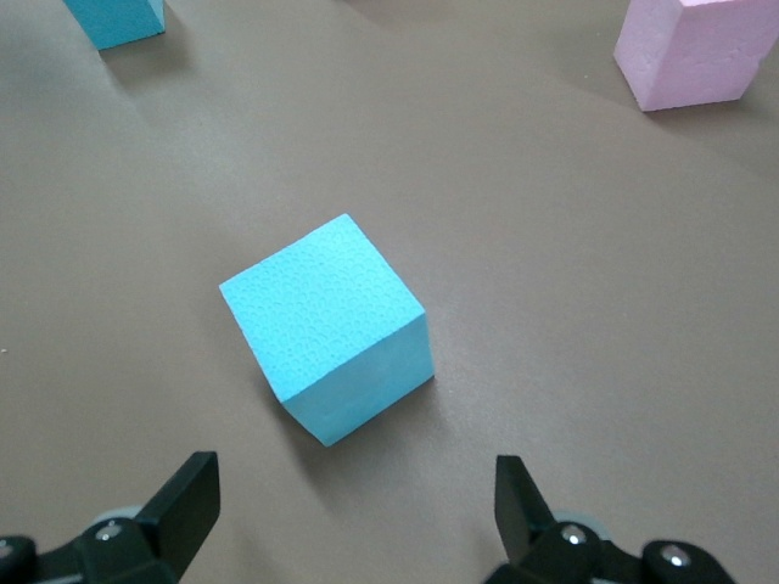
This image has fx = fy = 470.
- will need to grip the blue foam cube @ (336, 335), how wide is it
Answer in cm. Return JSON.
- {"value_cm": 6}
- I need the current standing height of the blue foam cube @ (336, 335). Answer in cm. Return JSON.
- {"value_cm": 6}
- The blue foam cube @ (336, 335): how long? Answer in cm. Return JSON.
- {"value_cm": 8}
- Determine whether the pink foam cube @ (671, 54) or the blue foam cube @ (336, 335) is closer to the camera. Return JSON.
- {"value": "blue foam cube"}
